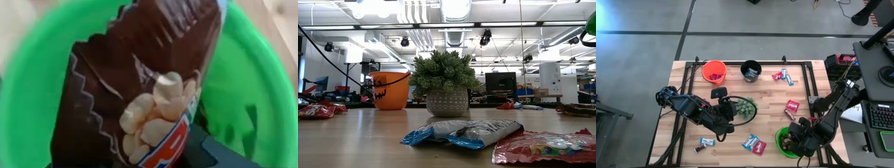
Query: At what distance from the camera does the brown candy @ <139, 68> appear (centimeters)? Leave out the unit.
Result: 6.8
Query: At what distance from the camera does the green basket @ <266, 111> appear (centimeters)? Leave out the unit.
Result: 16.9
Query: At what distance from the camera does point <161, 56> appear (centimeters)? Leave out the unit.
Result: 6.9
Query: At what distance from the camera does point <26, 128> appear (centimeters)? Leave out the unit.
Result: 17.7
Query: At what distance from the camera does point <120, 62> appear (centimeters)? Leave out the unit.
Result: 6.9
Query: At what distance from the camera does point <260, 127> appear (centimeters)? Leave out the unit.
Result: 17.8
